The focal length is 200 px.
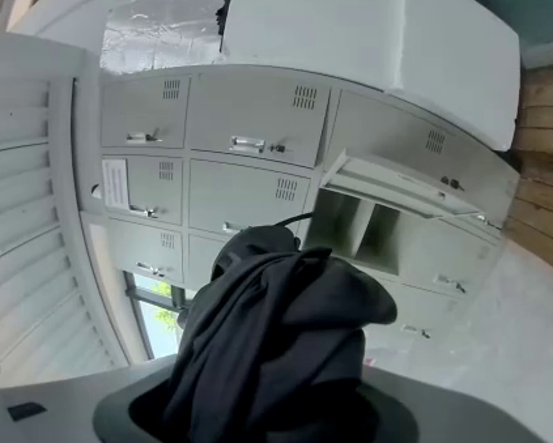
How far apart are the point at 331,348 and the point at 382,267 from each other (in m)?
0.80

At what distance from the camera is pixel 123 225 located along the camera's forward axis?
745 millimetres

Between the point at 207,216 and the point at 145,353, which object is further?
the point at 145,353

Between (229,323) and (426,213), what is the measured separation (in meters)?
0.77

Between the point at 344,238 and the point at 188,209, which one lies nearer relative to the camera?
the point at 188,209

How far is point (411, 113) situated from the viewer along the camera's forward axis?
21.14 inches

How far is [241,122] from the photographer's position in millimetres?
593

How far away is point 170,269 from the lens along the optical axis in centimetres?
79.3

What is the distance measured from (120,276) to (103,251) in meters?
0.45

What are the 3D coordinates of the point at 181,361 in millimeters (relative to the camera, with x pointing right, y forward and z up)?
(-37, 61, -55)

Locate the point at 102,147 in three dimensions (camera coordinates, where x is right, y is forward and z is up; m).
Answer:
(-0.708, 0.641, 0.345)

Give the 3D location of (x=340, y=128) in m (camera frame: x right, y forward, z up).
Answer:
(0.194, 0.578, 0.281)

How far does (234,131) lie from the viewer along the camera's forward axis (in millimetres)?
602

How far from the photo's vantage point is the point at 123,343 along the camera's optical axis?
5.881ft

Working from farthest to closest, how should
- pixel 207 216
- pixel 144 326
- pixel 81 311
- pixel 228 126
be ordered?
pixel 144 326
pixel 81 311
pixel 207 216
pixel 228 126

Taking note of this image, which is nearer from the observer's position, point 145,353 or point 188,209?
point 188,209

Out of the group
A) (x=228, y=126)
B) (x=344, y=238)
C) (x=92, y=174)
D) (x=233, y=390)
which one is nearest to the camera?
(x=233, y=390)

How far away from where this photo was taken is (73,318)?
4.177 ft

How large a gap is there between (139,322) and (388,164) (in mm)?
3070

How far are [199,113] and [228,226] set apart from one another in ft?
1.32

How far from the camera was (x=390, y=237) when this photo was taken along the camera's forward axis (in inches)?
32.96

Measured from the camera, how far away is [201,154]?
0.64 m

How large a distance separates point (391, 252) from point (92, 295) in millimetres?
2489
